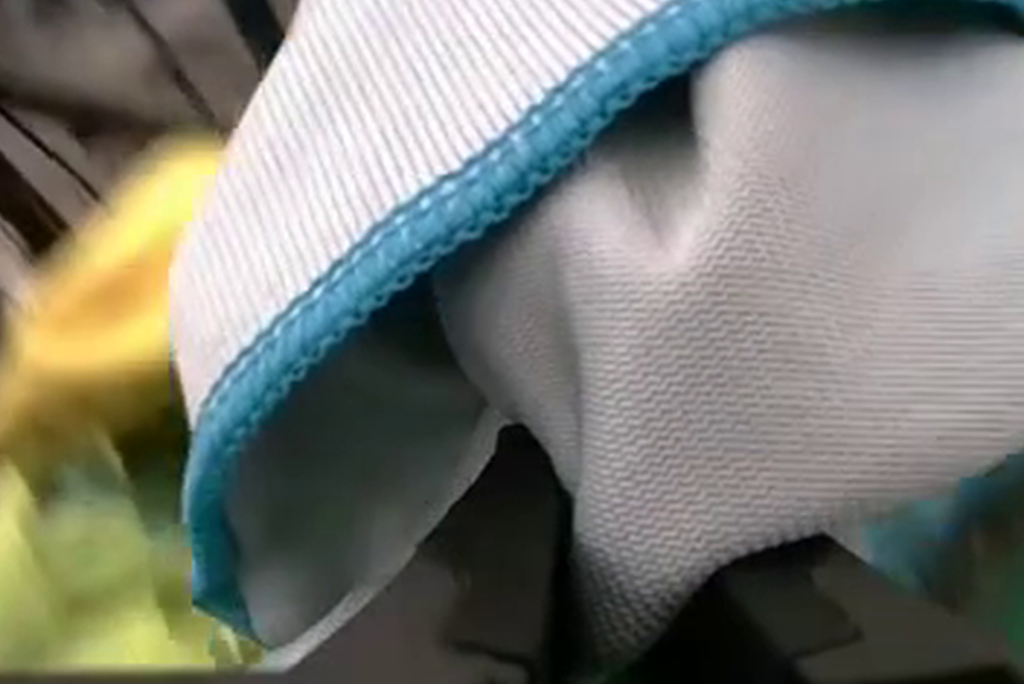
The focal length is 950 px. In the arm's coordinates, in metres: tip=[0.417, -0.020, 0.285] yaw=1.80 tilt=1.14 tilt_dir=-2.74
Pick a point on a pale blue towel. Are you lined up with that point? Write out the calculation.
Pale blue towel: at (656, 487)
Spot straight below the gripper: (579, 481)
Gap right in the picture ≈ 0.012 m
Gap up in the picture ≈ -0.017 m
Picture right, in the arm's axes = (cos(yaw), sin(yaw)) = (cos(1.80), sin(1.80)) = (-0.227, 0.974)
Picture up, in the arm's axes = (-sin(yaw), cos(yaw)) = (-0.974, -0.227)
Move = gap right × picture right + gap up × picture up = 0.012 × (-0.227, 0.974) + (-0.017) × (-0.974, -0.227) = (0.014, 0.016) m
New position = tip + move = (0.417, -0.020) + (0.014, 0.016) = (0.431, -0.004) m
Distance to move = √(0.014² + 0.016²) = 0.021 m
Lined up (within 0.02 m)? 0.021 ≥ 0.02, so no
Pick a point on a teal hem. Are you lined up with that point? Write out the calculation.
Teal hem: at (734, 4)
Spot straight below the gripper: (579, 481)
Gap right in the picture ≈ 0.029 m
Gap up in the picture ≈ 0.015 m
Picture right, in the arm's axes = (cos(yaw), sin(yaw)) = (cos(1.80), sin(1.80)) = (-0.227, 0.974)
Picture up, in the arm's axes = (-sin(yaw), cos(yaw)) = (-0.974, -0.227)
Move = gap right × picture right + gap up × picture up = 0.029 × (-0.227, 0.974) + 0.015 × (-0.974, -0.227) = (-0.021, 0.025) m
New position = tip + move = (0.417, -0.020) + (-0.021, 0.025) = (0.396, 0.005) m
Distance to move = √((-0.021)² + 0.025²) = 0.033 m
Lined up (within 0.02 m)? 0.033 ≥ 0.02, so no
